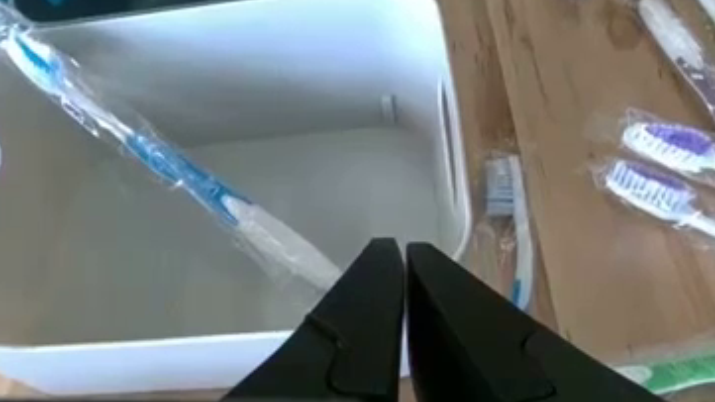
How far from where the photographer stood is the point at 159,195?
1.030 feet

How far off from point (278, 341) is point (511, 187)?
5.28 inches

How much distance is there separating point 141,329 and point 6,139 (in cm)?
10.4

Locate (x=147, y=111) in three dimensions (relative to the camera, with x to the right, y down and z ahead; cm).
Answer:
(-10.3, -4.4, 31.0)

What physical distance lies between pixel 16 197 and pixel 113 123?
60 millimetres

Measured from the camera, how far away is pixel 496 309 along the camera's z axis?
0.262 feet

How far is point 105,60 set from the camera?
11.18 inches

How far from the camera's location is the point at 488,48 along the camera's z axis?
341mm

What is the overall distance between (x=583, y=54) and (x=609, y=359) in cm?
16.3

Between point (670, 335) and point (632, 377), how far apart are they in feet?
0.09

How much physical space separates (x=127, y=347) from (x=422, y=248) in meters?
0.14

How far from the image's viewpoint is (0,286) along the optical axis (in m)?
0.27

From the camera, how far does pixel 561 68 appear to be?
0.32 metres

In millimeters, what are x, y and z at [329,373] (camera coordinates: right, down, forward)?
(-3, 17, 64)

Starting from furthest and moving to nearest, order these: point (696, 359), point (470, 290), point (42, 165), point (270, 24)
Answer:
1. point (42, 165)
2. point (270, 24)
3. point (696, 359)
4. point (470, 290)

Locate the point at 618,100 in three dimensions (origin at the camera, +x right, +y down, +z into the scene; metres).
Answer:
(0.125, -0.049, 0.307)

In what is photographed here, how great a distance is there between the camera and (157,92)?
30.0 centimetres

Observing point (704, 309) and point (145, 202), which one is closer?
point (704, 309)

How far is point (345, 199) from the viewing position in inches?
11.67

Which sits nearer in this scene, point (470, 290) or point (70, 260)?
point (470, 290)

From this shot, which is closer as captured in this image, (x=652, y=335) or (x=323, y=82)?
(x=652, y=335)

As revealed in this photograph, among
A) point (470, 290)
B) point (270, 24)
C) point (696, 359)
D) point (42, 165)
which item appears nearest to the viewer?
point (470, 290)

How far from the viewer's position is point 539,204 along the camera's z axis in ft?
0.92
